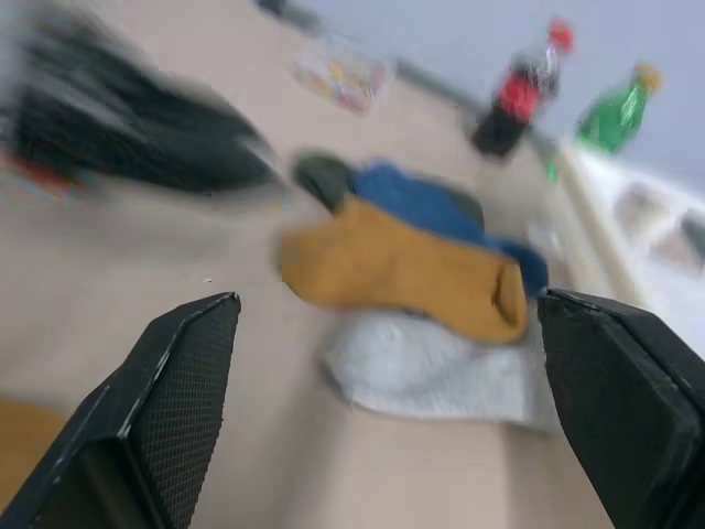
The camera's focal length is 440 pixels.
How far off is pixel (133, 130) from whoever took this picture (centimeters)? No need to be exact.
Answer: It's 14 cm away.
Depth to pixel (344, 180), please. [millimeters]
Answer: Roughly 346 mm.
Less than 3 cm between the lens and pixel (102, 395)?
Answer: no
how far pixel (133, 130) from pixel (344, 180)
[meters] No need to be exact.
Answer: About 0.21 m apart.
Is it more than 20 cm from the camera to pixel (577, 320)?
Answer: no
